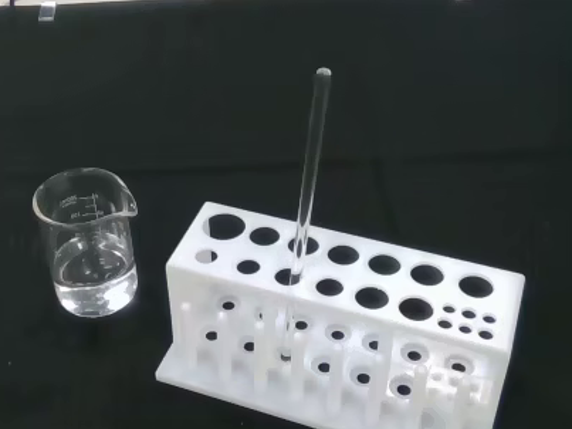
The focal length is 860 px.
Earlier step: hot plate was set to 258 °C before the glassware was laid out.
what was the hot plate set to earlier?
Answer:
258 °C
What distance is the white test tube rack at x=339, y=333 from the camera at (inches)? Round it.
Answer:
Roughly 23 inches.
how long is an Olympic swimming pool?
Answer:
50 metres
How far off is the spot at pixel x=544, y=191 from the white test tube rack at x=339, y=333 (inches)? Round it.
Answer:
Roughly 12 inches.
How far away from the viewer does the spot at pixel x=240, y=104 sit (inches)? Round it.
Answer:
Roughly 35 inches.
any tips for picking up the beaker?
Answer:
Grip it gently around the sides and keep it upright, since it's glass and has liquid in it.
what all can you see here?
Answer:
A beaker with clear liquid, a white rack with holes, and a thin clear glass rod or tube standing in it, all on a dark surface.
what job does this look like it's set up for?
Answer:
It looks like a lab handling task, maybe moving glassware between a rack and a beaker.
